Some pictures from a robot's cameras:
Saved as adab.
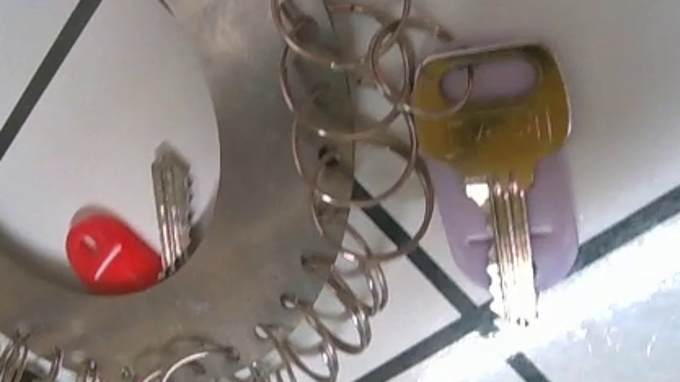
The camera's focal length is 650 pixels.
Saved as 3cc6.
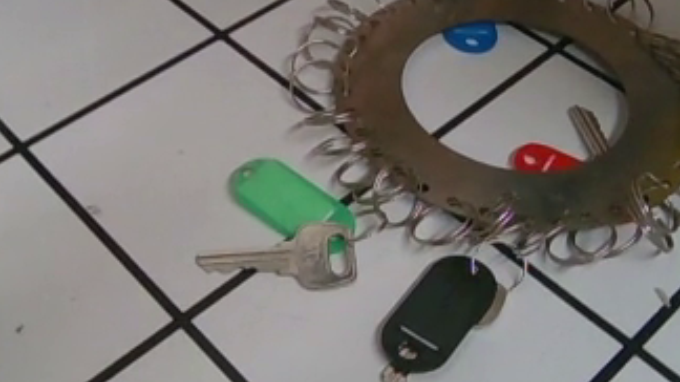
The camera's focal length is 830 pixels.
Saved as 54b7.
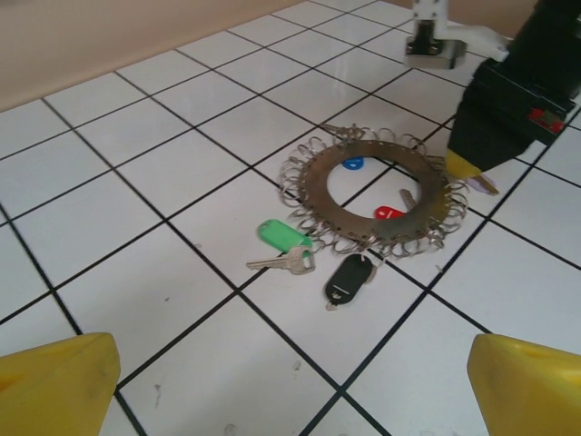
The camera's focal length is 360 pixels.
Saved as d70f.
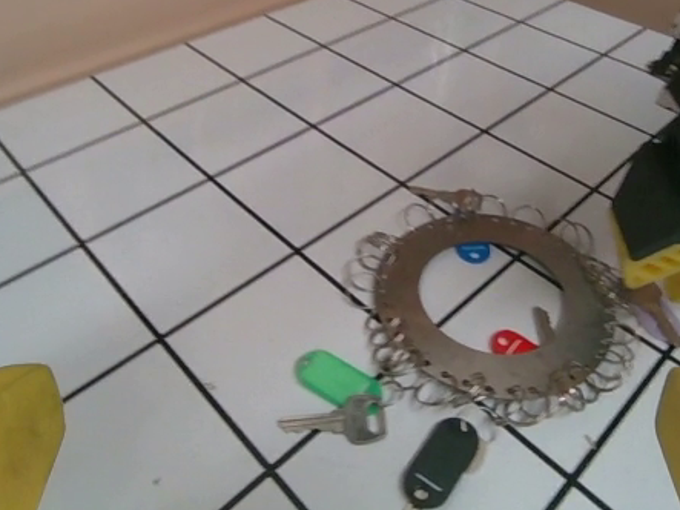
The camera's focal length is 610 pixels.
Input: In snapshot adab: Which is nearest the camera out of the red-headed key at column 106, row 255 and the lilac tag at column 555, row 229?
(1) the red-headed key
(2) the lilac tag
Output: 2
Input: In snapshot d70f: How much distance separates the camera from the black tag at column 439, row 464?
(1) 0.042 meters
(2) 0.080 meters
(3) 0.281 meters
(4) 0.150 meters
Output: 3
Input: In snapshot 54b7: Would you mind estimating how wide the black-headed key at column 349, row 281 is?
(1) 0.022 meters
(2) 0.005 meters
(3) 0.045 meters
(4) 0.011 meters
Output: 1
